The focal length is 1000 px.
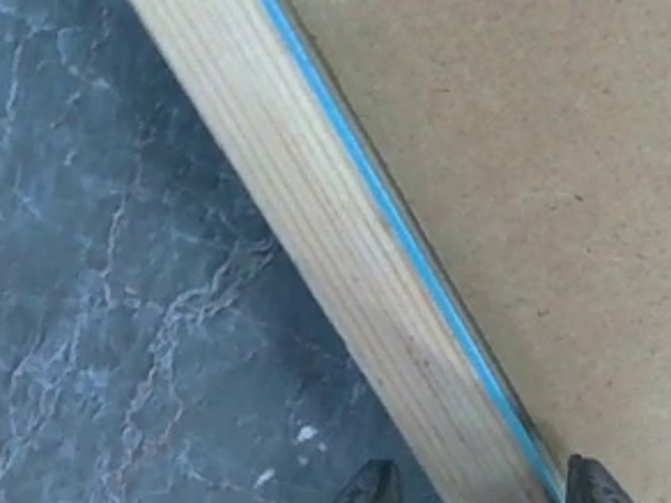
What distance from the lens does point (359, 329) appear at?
0.145 m

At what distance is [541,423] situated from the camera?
0.502 feet

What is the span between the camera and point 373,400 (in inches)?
6.36

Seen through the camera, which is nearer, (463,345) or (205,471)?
(463,345)

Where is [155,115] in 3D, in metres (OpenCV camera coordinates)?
(-0.026, -0.019, 0.155)

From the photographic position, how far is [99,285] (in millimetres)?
162

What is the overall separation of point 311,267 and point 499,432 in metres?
0.037

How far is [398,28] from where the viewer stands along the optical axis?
0.459ft

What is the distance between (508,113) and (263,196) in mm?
36

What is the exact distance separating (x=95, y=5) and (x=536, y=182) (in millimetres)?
68

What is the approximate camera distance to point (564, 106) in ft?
0.458

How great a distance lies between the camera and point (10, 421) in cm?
16.9

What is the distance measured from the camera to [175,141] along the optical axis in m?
0.155

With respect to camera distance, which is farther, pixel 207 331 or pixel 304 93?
pixel 207 331

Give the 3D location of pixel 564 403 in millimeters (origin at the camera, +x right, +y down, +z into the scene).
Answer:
(36, 24, 152)

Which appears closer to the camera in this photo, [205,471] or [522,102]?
[522,102]

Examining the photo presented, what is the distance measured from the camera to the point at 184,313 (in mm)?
161

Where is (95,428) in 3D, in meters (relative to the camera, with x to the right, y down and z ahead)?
(-0.038, 0.029, 0.168)

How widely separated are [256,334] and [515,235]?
4.5 cm
